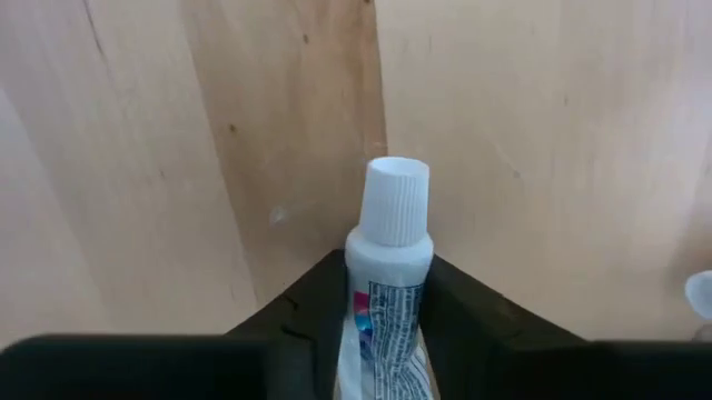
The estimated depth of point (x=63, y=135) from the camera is 3.6 in.
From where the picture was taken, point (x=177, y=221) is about 4.0 in away.
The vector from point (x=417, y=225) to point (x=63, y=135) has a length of 3.7 in.
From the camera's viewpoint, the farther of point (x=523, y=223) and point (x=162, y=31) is point (x=523, y=223).
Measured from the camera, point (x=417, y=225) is 3.5 in away.
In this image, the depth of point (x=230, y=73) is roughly 3.5 in.
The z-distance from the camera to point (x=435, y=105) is 3.8 in.
